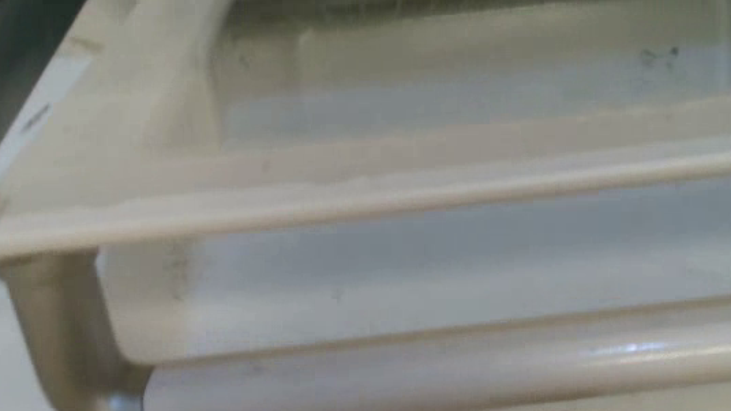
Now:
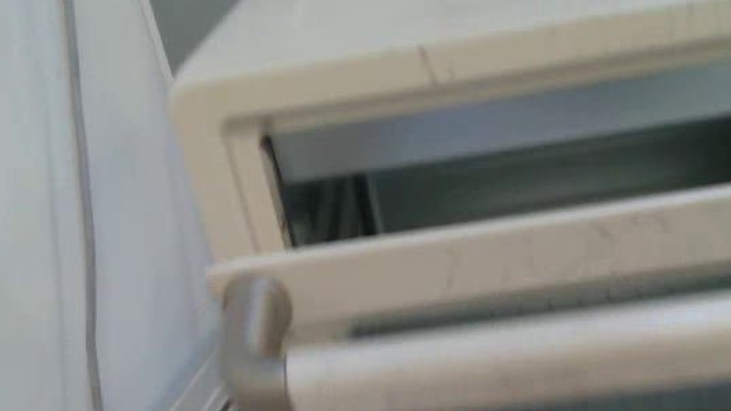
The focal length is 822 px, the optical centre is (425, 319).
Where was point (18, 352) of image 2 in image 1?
out of view
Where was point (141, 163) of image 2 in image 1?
out of view
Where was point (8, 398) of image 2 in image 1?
out of view
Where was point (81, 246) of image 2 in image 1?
out of view
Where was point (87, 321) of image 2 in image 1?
out of view
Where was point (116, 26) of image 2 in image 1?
out of view
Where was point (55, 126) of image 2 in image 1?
out of view
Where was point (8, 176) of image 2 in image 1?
out of view
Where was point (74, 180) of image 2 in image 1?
out of view
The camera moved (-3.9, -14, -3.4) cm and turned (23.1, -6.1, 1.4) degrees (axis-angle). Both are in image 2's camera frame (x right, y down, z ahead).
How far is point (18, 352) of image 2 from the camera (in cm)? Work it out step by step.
Same point in image 1: out of view, so can't triangulate
Depth ≈ 61.5 cm
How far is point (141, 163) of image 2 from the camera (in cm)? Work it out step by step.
Same point in image 1: out of view, so can't triangulate
Depth ≈ 81.2 cm
